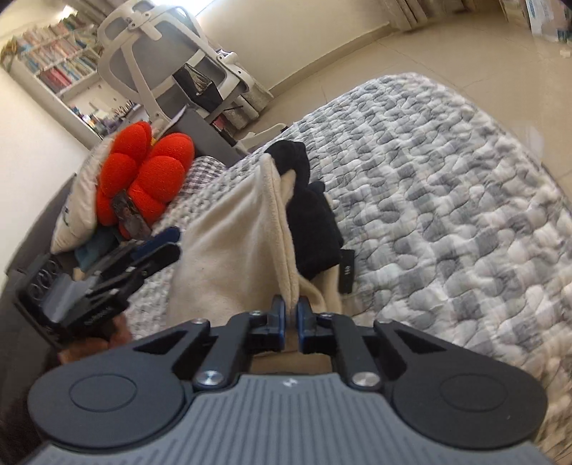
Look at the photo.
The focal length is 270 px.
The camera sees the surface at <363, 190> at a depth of 9.9in.
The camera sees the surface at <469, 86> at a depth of 31.1in.
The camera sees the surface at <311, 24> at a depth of 65.1in.
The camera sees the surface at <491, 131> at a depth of 7.2in.
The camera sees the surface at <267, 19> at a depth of 63.9in.
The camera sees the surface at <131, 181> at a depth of 26.8in.
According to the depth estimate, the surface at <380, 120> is 11.9in from the camera.
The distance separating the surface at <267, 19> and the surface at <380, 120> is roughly 83.3in.
